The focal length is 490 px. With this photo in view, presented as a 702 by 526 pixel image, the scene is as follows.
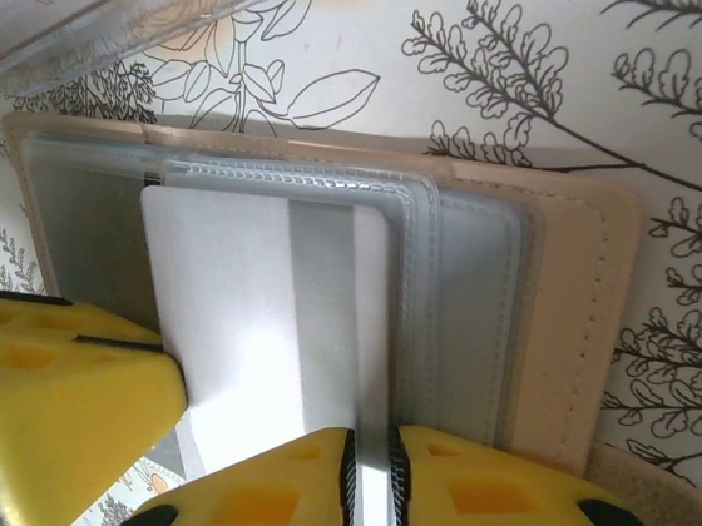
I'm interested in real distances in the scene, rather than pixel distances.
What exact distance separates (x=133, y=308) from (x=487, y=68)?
105mm

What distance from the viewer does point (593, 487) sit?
6.4 cm

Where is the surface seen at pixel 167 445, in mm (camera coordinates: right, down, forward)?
(-52, 52, 140)

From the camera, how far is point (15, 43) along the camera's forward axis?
12.0cm

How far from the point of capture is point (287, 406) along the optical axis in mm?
101

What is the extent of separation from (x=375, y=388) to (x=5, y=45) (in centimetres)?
12.2

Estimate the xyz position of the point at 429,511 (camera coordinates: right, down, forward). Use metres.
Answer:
(0.010, 0.031, 0.061)

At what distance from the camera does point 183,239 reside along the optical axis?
9.8cm

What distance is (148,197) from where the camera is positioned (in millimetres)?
99

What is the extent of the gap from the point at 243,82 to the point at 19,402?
70 millimetres

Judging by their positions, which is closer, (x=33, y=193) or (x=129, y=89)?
(x=129, y=89)

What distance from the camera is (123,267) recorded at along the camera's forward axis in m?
0.126

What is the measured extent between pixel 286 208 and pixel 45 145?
0.083 m

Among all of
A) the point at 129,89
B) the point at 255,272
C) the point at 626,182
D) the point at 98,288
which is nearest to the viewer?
the point at 626,182

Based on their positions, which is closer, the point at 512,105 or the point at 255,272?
the point at 512,105

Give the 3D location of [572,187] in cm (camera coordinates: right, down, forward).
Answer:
(3.0, -1.0, 6.6)

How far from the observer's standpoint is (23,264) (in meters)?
0.184

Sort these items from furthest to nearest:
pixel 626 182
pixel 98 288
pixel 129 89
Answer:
1. pixel 98 288
2. pixel 129 89
3. pixel 626 182

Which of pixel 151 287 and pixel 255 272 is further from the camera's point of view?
pixel 151 287

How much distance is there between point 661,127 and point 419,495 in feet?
0.186

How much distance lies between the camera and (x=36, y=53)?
5.20 inches

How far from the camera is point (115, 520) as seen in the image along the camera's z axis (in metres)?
0.212

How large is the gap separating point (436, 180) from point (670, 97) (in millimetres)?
31
